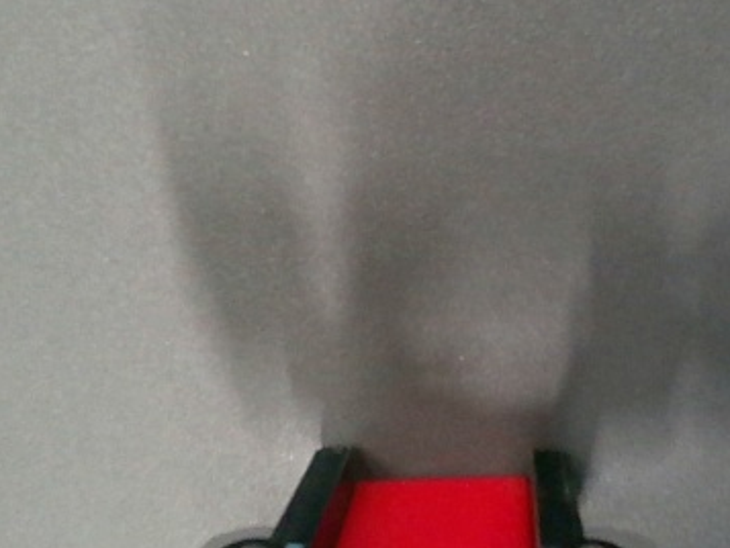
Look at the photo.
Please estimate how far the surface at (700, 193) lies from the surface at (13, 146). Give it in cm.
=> Somewhere around 12.4 cm.
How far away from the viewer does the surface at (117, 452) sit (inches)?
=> I'd say 6.6 in.
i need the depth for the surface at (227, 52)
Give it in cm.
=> Looks like 14.0 cm.
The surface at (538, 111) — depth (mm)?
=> It's 134 mm away.
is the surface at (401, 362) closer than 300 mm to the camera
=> yes
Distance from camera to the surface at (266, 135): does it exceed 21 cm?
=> no
